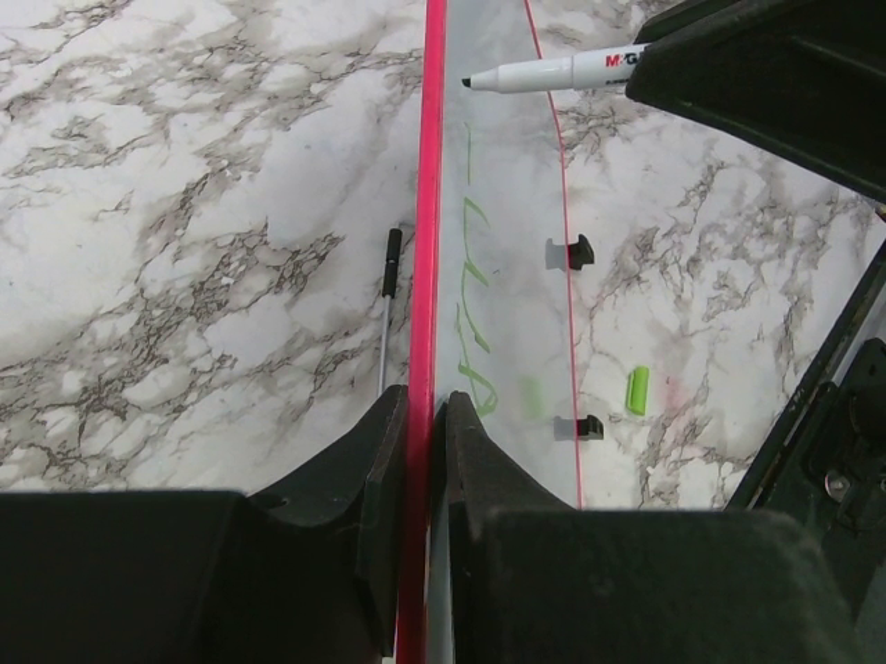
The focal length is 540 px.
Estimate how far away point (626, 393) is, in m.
0.457
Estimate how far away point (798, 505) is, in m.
0.481
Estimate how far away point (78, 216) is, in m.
0.356
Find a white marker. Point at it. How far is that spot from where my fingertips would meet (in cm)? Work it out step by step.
Where the fingertips would meet: at (423, 407), depth ~ 14.9 cm
White marker: at (589, 69), depth ~ 14.5 cm
Forward = object depth - fingertip depth = 14.5 - 14.9 = -0.4 cm
Right of the fingertips ~ 4.5 cm
Down from the fingertips ~ -9.1 cm
Total distance = sqrt(forward**2 + right**2 + down**2) = sqrt((-0.4)**2 + 4.5**2 + (-9.1)**2) = 10.2 cm
